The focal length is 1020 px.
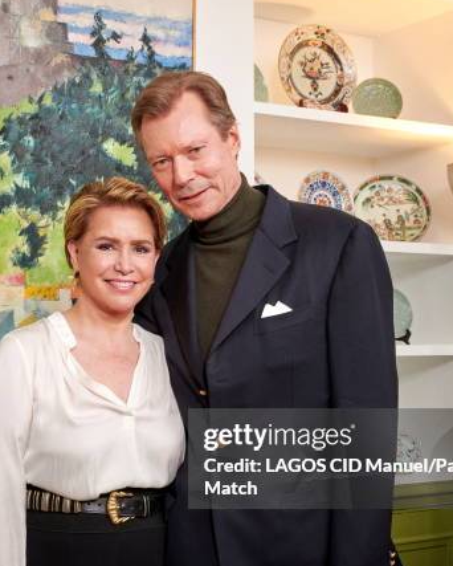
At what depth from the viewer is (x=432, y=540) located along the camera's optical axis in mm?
3298

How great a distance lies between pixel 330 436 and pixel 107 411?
1.42 ft

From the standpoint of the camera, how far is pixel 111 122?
2791mm

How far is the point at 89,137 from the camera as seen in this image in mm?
2754

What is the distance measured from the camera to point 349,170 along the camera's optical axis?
3.71 metres

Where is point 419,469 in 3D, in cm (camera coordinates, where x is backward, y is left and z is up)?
(-342, -65, -63)

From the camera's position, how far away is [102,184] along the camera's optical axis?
2.02 meters

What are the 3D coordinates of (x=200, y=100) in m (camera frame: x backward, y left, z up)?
(-2.04, 0.05, 0.36)

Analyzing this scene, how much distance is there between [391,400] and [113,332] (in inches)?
22.2

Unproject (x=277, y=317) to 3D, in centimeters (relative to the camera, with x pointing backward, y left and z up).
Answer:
(-197, -10, -7)

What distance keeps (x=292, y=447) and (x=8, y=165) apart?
1.14m

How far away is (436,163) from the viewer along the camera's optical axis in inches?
142

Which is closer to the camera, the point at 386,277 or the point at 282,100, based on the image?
the point at 386,277

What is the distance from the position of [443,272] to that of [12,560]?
2139mm

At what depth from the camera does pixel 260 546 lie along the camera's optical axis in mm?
1959

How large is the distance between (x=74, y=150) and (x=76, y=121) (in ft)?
0.26

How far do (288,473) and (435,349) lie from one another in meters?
1.53

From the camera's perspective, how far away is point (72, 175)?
2.72 m

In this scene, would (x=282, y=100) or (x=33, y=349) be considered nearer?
(x=33, y=349)

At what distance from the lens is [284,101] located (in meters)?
3.47

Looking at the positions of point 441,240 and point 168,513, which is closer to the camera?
point 168,513
